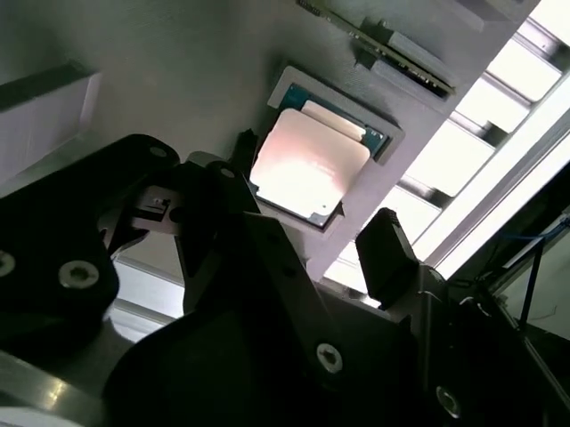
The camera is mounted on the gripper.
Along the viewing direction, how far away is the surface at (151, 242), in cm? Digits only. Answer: 19.4
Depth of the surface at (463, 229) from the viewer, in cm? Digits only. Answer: 19.6
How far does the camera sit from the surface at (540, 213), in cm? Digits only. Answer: 110.0
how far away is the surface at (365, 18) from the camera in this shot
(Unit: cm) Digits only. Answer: 13.5
